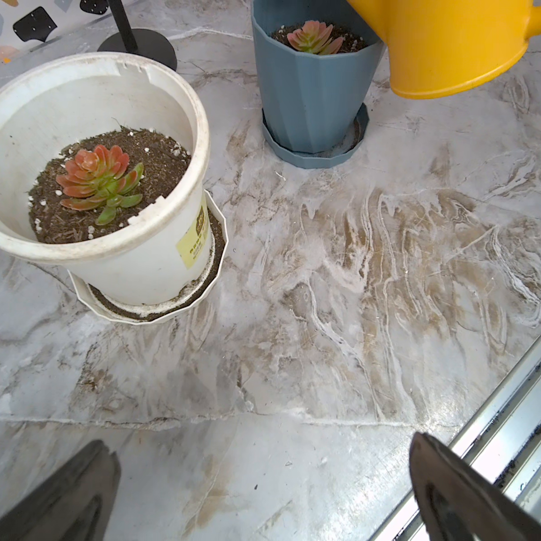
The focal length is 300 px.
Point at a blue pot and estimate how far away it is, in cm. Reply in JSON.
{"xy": [311, 87], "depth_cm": 28.0}
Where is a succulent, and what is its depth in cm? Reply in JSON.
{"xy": [95, 183], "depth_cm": 22.9}
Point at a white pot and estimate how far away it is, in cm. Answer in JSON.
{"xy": [68, 102], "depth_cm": 24.1}
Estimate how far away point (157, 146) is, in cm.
26.8
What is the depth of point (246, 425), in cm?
27.2
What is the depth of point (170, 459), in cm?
26.2
